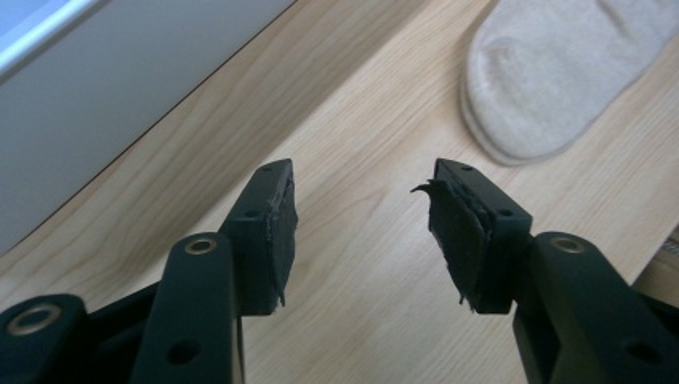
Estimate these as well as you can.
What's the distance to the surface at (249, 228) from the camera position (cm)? 7.9 centimeters.
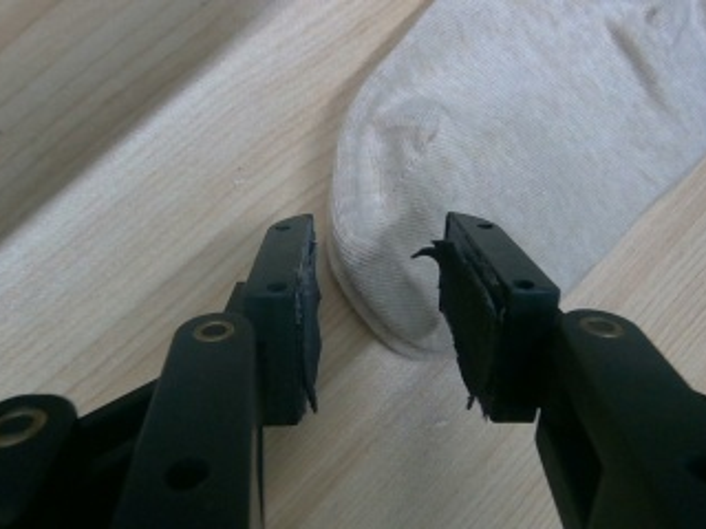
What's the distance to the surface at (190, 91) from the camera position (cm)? 11.3 centimeters.
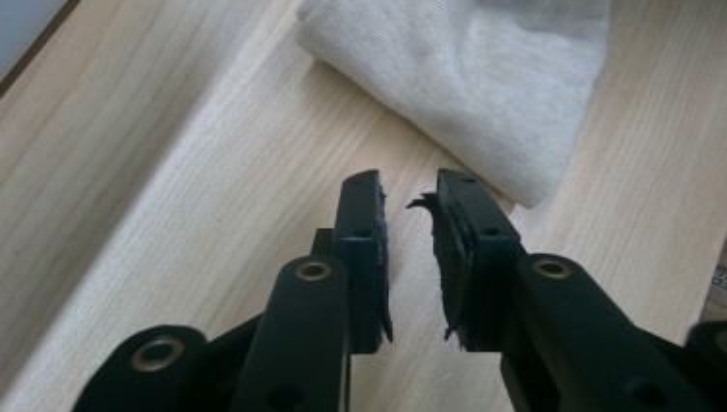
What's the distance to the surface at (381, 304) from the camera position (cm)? 8.7 centimeters.
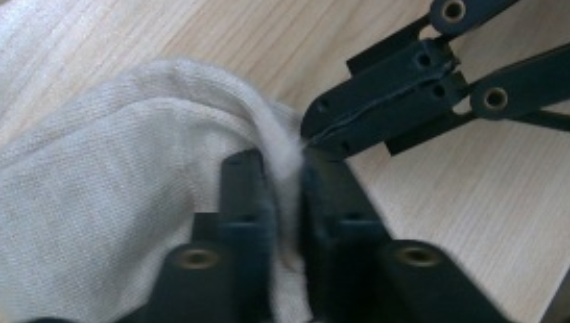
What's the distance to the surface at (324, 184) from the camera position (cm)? 9.2 centimeters.
